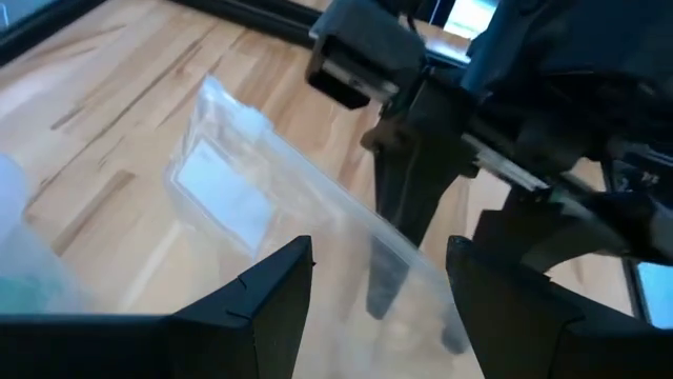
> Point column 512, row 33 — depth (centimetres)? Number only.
14.2
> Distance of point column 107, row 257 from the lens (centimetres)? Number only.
28.5
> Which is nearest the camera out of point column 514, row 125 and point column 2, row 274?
point column 514, row 125
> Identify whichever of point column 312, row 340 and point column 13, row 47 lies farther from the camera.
point column 13, row 47
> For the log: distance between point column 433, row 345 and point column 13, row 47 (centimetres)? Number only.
54.9
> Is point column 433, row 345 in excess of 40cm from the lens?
No.
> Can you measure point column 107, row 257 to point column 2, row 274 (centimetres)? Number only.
8.8
